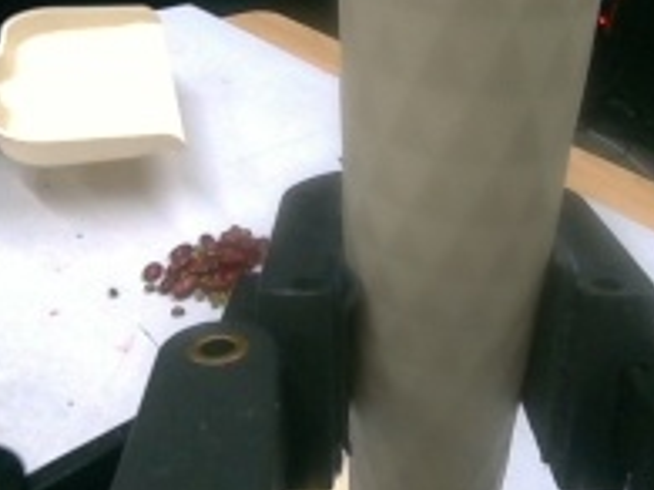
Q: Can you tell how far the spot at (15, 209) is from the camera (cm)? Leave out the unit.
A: 42.1
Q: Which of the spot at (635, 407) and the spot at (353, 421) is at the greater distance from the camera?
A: spot at (353, 421)
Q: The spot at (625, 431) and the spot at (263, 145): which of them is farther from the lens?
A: spot at (263, 145)
